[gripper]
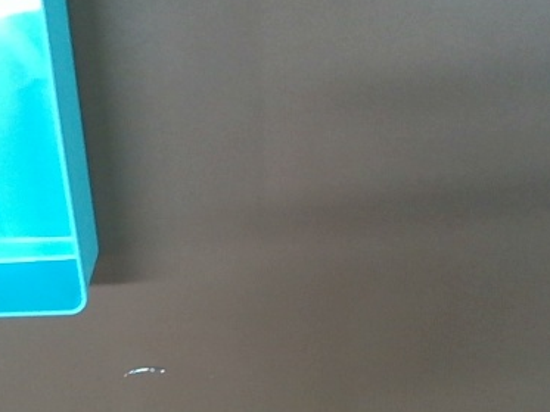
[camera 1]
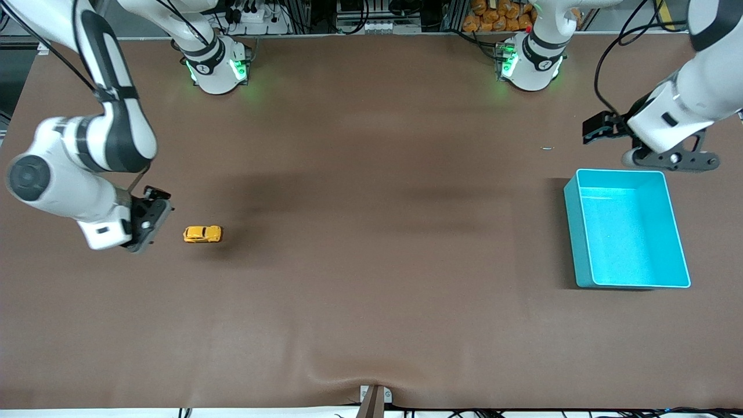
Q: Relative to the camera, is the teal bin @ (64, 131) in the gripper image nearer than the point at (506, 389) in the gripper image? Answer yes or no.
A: yes
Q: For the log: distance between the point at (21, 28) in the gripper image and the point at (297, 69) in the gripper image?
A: 23.8 centimeters
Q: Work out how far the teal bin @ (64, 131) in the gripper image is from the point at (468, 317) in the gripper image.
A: 42.9 centimeters
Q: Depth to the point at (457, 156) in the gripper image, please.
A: 54.6 centimeters
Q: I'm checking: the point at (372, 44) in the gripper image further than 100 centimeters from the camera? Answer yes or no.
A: no
